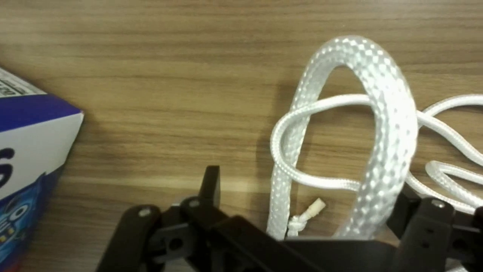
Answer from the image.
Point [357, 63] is 5.9 centimetres above the table.
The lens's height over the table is 18.0 centimetres.
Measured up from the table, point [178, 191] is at 0.0 centimetres.
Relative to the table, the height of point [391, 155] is 8.0 centimetres.
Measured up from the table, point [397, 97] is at 7.6 centimetres.
